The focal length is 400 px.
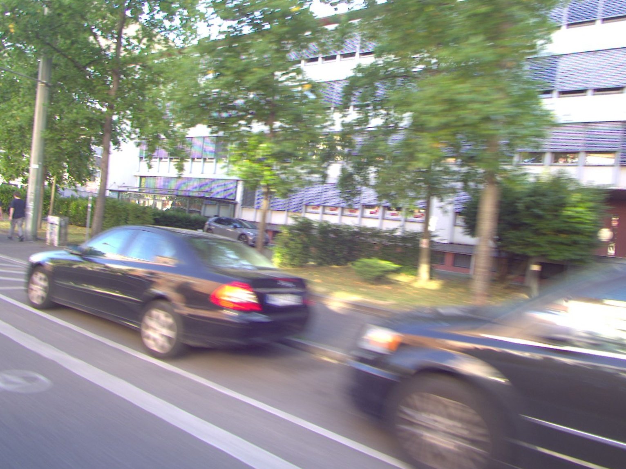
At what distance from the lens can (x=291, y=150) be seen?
9999mm

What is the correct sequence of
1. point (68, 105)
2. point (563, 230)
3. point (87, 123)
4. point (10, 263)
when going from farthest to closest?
point (68, 105) > point (87, 123) > point (563, 230) > point (10, 263)

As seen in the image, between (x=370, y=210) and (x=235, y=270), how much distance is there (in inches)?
822

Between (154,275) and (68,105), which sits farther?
(68,105)

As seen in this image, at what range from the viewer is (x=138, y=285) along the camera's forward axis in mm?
4877

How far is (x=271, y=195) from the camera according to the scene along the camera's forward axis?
12101 mm

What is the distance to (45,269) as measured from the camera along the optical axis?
19.7 feet

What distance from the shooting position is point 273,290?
4605 millimetres

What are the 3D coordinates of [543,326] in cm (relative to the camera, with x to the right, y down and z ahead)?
(147, 56, 251)

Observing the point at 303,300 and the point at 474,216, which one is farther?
the point at 474,216

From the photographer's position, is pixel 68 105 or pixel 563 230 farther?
pixel 68 105

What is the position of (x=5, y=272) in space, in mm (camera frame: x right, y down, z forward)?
(-6892, 831, 9283)

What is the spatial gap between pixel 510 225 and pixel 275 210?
1808 centimetres

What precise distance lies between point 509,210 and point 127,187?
30.7 metres

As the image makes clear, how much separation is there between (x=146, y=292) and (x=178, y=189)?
3205 centimetres

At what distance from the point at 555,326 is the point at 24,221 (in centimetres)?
1784

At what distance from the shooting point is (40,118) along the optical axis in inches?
613

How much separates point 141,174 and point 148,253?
35.7 m

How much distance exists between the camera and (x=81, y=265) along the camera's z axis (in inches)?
224

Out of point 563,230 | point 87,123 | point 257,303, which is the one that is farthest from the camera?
point 87,123

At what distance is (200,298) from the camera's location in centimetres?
439

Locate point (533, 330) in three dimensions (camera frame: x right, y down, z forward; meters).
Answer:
(1.42, 0.60, 2.53)

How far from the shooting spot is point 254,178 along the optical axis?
10.6 metres
